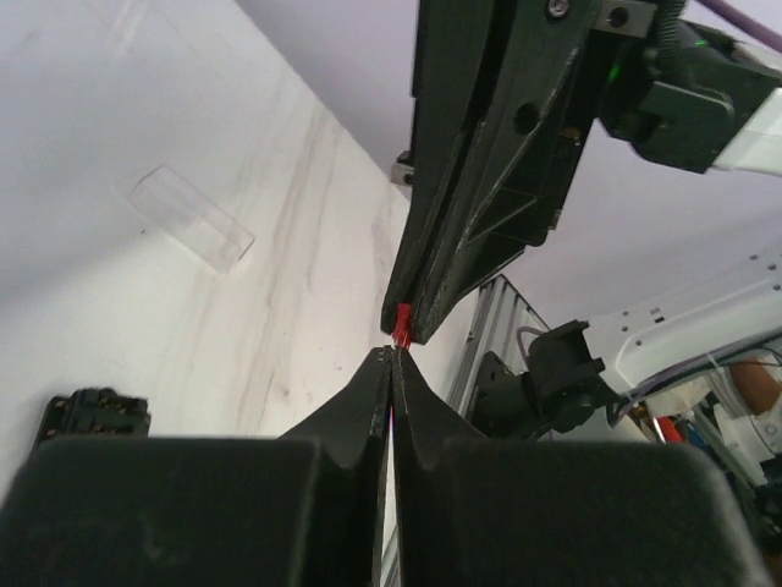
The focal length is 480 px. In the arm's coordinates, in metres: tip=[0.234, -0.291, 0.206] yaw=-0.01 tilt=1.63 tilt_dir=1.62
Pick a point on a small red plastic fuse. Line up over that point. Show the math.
Small red plastic fuse: at (401, 322)
Where the gripper would land: (124, 518)
Error right in the picture ≈ 0.007 m
Error up in the picture ≈ 0.013 m
Picture right, in the arm's axes = (cos(yaw), sin(yaw)) = (cos(-0.01), sin(-0.01)) = (1.000, -0.010)
Picture up, in the arm's axes = (-sin(yaw), cos(yaw)) = (0.010, 1.000)
Move = error right × picture right + error up × picture up = 0.007 × (1.000, -0.010) + 0.013 × (0.010, 1.000) = (0.007, 0.013) m
Target = tip + move = (0.234, -0.291) + (0.007, 0.013) = (0.241, -0.278) m
Length of the move = √(0.007² + 0.013²) = 0.015 m
Lined up to begin with (within 0.02 m)? 0.015 < 0.02, so yes
